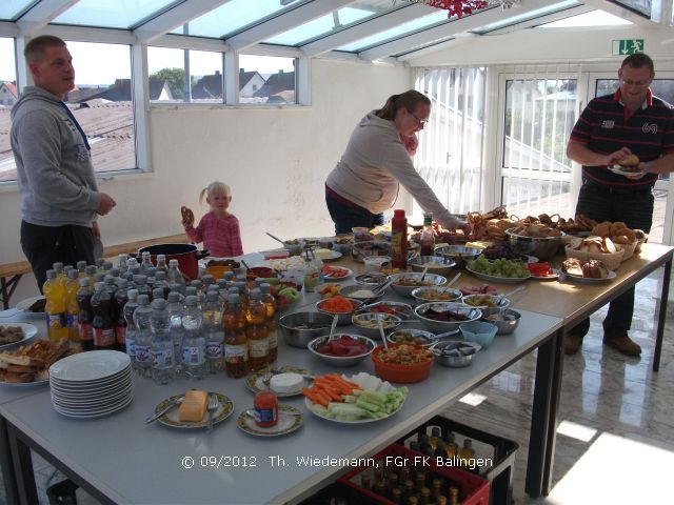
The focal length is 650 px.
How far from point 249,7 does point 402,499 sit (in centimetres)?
415

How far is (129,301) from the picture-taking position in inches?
72.2

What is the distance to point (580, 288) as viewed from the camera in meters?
2.71

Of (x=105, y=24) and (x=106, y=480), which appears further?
(x=105, y=24)

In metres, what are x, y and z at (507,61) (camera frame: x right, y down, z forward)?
(1.79, -2.01, 6.90)

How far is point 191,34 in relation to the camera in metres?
5.23

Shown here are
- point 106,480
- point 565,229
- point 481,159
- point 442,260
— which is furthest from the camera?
point 481,159

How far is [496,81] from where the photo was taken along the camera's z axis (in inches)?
289

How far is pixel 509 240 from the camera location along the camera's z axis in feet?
11.0

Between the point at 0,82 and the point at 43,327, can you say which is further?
the point at 0,82

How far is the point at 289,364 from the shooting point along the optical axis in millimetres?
1930

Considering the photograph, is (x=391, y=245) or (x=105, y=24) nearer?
(x=391, y=245)

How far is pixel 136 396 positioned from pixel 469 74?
21.4ft

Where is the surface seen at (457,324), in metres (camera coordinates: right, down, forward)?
(0.39, 0.23, 2.12)

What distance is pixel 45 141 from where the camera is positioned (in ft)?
9.10

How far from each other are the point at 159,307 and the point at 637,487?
2.07m

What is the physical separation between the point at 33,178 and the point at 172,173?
2.49 m

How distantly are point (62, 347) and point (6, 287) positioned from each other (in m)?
2.57

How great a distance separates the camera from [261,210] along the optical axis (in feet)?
20.0

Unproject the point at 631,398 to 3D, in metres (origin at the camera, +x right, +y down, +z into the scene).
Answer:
(1.53, 0.76, 3.41)

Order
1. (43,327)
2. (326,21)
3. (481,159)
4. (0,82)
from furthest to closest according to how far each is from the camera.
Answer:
(481,159) > (326,21) > (0,82) > (43,327)

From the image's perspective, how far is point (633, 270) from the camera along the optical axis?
301 centimetres

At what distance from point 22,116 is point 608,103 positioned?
122 inches
